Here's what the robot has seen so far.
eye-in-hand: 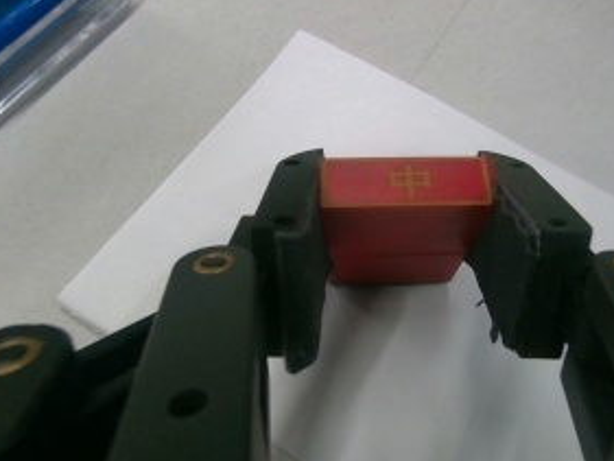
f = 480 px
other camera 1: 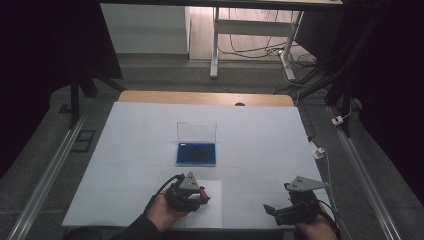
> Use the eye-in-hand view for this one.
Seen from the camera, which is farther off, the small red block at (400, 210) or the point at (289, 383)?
The point at (289, 383).
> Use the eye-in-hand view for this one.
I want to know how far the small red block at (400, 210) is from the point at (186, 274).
Approx. 3.6 cm.
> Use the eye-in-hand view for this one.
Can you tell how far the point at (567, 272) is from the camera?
Approx. 7.1 cm.
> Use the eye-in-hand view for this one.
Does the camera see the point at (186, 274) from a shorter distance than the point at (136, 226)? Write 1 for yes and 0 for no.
1
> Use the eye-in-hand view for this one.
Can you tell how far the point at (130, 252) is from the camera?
Approx. 12.9 cm.
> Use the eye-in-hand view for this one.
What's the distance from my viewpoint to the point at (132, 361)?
Approx. 7.4 cm.
